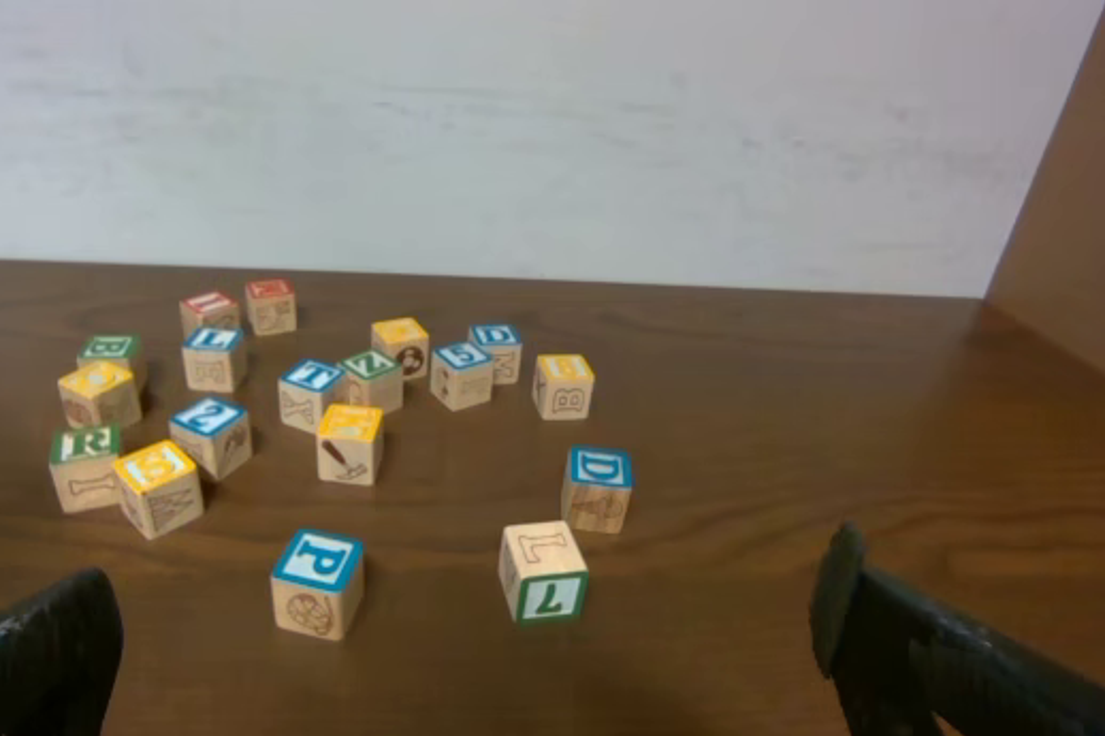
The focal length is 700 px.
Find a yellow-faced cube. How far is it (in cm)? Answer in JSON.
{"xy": [158, 472], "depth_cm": 32.1}
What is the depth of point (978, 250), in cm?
65.2
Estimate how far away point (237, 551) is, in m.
0.325
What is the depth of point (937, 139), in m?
0.595
